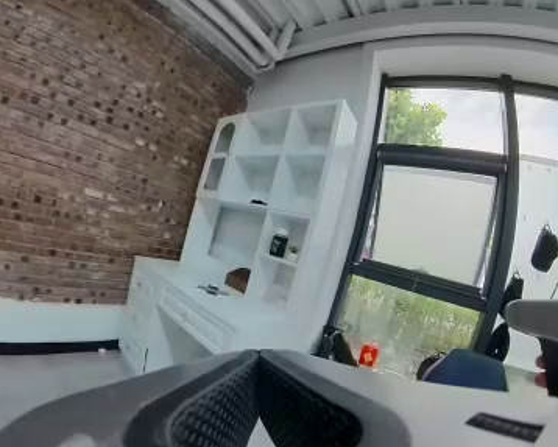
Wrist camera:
[request] am i right that point <268, 139> is further from camera than point <440, 274>
True or false?
[reply] True
[request] I'm wondering how far point <147, 92> is from point <180, 120>. Give it in cm.
[reply] Roughly 31 cm
[request] Estimate the camera's range to point <94, 332>. Give it in cm.
[reply] Roughly 121 cm
[request] Depth estimate for point <385, 281>, please. Give it in cm.
[reply] Roughly 140 cm
[request] Is point <306, 340> more than 300 cm from where the picture was taken? True or false?
[reply] False
